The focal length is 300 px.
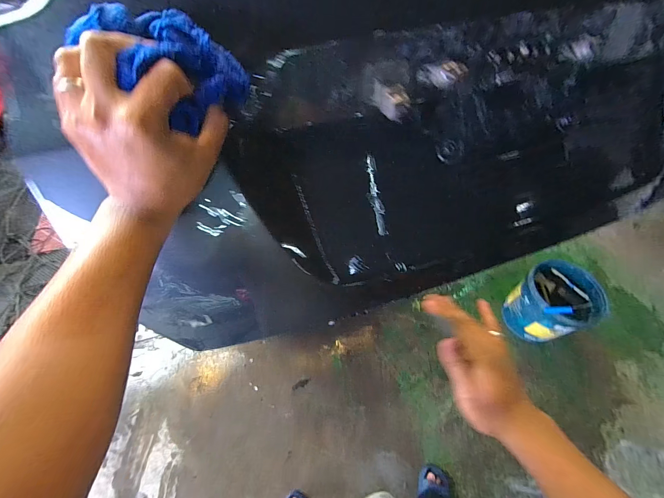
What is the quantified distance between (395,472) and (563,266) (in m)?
1.240

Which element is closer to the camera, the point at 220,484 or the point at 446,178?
the point at 446,178

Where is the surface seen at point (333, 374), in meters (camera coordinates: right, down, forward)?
(0.008, 0.601, 1.409)

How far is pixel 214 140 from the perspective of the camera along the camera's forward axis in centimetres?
26.9

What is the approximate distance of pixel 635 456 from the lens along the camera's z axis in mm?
1277

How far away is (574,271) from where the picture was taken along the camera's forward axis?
144.2 centimetres

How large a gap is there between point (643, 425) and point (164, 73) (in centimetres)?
210.0

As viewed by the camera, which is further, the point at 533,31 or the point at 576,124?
the point at 576,124

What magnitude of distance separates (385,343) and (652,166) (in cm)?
117.7

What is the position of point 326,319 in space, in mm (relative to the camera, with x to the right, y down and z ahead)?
(-28, 360, 1505)

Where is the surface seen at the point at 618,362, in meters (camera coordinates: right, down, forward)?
(1.433, 0.572, 1.483)

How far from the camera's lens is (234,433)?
4.176 ft

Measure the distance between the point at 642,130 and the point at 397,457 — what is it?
1.320 meters

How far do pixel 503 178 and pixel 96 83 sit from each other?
495 mm

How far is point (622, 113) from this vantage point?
19.25 inches

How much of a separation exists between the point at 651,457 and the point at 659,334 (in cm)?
65.1

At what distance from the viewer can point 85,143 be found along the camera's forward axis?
0.233m

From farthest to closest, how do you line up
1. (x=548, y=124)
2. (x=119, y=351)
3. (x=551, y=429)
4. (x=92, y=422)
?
(x=548, y=124), (x=551, y=429), (x=119, y=351), (x=92, y=422)

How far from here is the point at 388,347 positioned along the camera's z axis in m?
1.467

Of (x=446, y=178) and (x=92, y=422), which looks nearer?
(x=92, y=422)

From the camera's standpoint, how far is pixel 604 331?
156.3 centimetres

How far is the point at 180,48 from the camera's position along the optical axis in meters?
0.232

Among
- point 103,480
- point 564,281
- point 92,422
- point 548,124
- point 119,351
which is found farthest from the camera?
point 564,281
